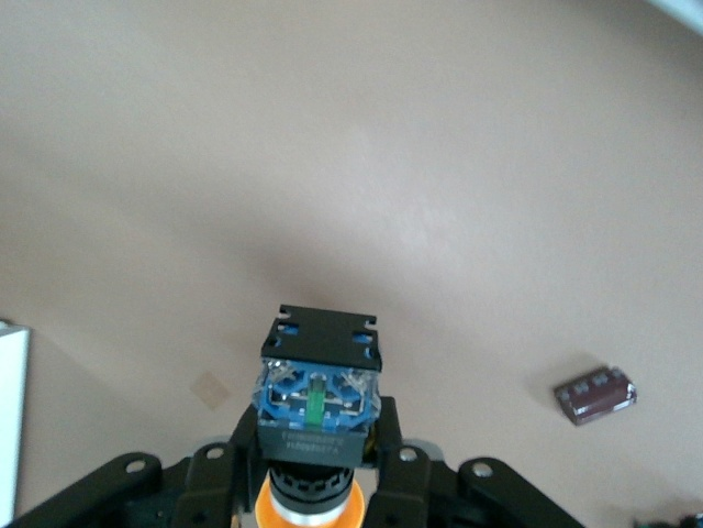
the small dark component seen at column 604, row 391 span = 5.5cm
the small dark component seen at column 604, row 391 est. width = 3.4cm
